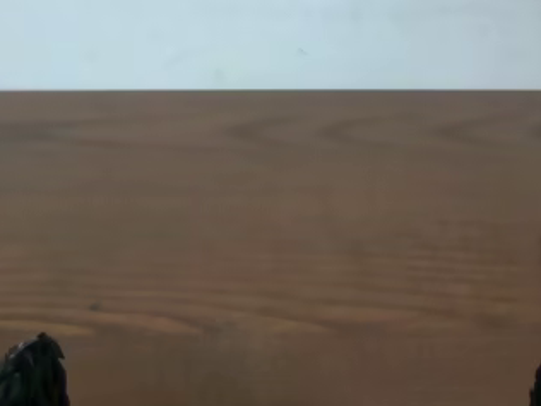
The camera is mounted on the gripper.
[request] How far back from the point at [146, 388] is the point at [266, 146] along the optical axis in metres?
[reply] 0.218
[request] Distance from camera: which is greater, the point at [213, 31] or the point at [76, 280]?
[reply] point at [213, 31]
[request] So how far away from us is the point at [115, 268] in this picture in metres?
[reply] 0.372
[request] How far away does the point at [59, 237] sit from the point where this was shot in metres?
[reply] 0.402
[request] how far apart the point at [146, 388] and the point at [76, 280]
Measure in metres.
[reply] 0.103
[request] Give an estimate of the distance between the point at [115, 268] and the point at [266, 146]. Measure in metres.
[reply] 0.194
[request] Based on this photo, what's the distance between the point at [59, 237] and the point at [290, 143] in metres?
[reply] 0.216
